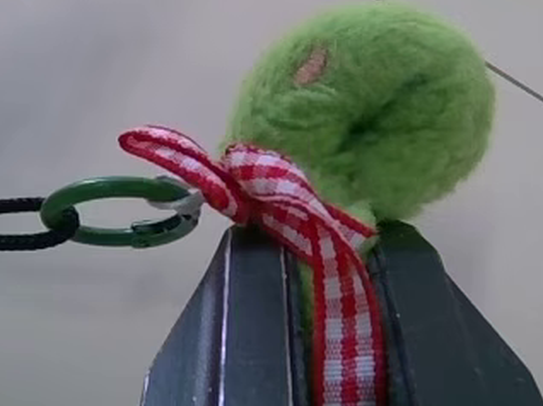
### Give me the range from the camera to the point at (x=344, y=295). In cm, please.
Roughly 6.8 centimetres

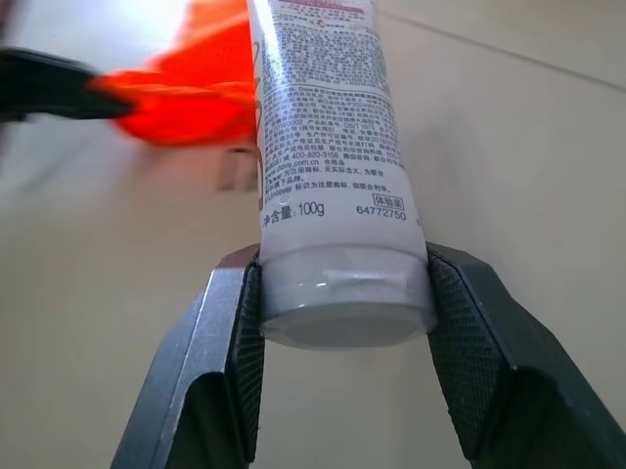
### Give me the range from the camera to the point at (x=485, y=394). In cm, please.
Roughly 6.3 centimetres

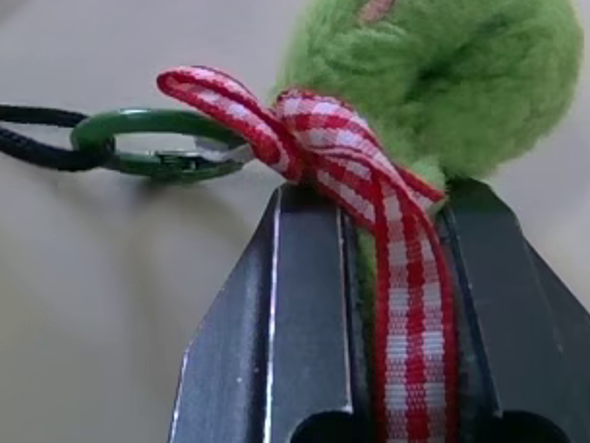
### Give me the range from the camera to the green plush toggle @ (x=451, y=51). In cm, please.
Roughly 8.8 centimetres

